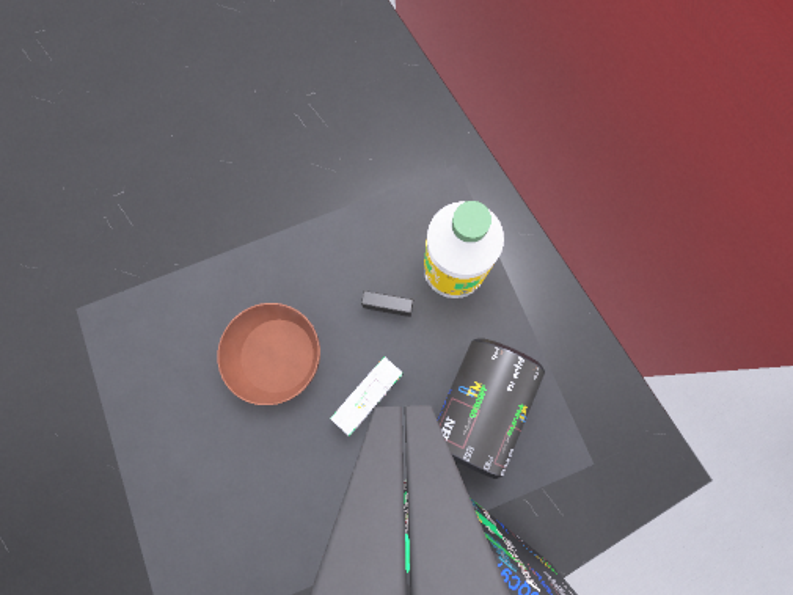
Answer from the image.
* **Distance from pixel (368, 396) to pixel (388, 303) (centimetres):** 9
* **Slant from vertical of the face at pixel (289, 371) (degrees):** 90
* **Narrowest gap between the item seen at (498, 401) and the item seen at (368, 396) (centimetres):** 5
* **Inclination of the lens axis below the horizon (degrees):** 79
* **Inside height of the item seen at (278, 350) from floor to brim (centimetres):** 3
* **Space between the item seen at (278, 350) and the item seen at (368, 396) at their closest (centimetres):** 4
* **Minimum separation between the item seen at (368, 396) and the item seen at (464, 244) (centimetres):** 9
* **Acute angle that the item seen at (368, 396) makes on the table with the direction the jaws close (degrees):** 47
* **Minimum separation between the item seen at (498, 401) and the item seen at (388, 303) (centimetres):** 7
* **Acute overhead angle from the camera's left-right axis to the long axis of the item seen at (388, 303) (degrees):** 11
